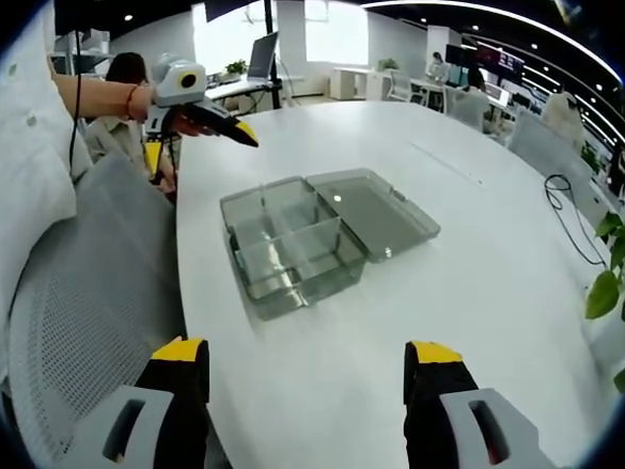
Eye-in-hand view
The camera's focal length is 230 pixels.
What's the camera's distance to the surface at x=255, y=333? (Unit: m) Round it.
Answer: 0.19 m.
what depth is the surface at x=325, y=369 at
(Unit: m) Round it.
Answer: 0.17 m.
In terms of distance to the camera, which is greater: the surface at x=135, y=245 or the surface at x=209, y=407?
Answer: The surface at x=135, y=245.
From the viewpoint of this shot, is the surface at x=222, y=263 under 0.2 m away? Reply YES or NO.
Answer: NO.
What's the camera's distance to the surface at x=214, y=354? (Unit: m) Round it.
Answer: 0.18 m.
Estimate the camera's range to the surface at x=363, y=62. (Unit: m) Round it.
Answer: 4.04 m.
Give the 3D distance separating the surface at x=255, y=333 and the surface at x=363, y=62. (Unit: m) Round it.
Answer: 5.74 m.
